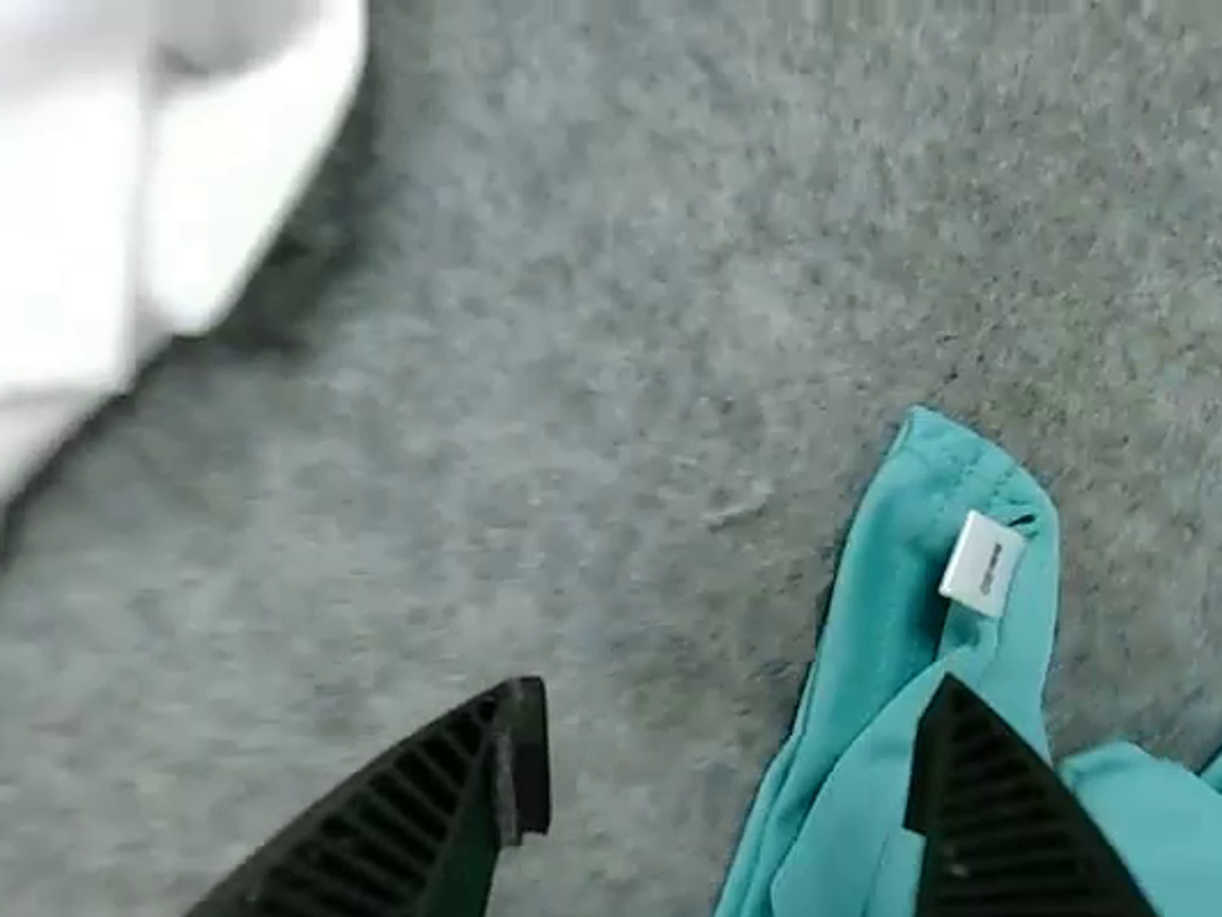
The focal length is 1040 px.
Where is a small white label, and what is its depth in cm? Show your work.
Location: (988, 566)
Edges: (968, 608), (998, 523)
Span in the image = sqrt((998 - 968)**2 + (608 - 523)**2) = 90 px
Actual span ~ 1.5 cm
Distance from the camera = focal length * actual span / span in the image = 1040 * 1.5 / 90 = 17.3 cm
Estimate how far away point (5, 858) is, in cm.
16.1
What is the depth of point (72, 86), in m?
0.118
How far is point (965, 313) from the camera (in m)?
0.179
